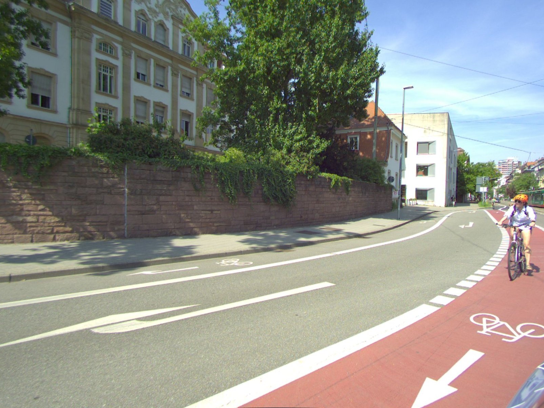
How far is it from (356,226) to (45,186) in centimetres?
1281

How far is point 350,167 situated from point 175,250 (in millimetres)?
18626

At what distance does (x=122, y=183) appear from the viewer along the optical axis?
1031 cm

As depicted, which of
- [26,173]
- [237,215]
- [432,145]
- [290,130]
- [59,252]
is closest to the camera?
[59,252]

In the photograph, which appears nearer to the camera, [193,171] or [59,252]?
[59,252]

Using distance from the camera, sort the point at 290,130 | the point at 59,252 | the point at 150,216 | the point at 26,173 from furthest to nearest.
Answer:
the point at 290,130 → the point at 150,216 → the point at 26,173 → the point at 59,252

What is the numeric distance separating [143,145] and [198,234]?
334 cm

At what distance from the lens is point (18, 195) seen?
357 inches

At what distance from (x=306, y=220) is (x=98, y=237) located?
9002 millimetres

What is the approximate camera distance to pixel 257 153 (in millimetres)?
19843

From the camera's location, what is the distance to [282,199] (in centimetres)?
1420

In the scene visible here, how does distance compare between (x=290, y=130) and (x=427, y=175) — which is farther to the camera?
(x=427, y=175)

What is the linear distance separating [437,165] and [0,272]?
2107 inches

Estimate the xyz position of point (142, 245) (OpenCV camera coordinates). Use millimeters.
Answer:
(-3584, 1097, 9427)

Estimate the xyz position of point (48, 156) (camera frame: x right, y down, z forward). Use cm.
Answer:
(-609, -125, 930)

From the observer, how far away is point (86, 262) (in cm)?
721

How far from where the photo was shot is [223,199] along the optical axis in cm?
1224

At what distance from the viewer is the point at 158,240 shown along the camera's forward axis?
404 inches

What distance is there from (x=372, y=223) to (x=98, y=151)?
13.4 meters

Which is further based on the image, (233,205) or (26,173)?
(233,205)

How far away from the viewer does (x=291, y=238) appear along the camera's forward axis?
38.3 feet

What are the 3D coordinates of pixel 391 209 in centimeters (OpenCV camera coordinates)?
(1101, 49, 3079)

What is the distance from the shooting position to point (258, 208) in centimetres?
1357
